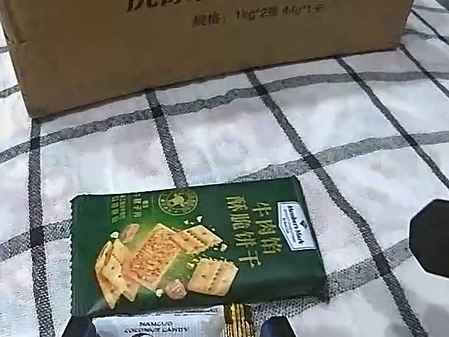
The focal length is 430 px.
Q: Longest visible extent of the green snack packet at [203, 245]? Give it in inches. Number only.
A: 3.3
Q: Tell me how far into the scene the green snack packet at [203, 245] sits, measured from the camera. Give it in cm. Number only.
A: 14.1
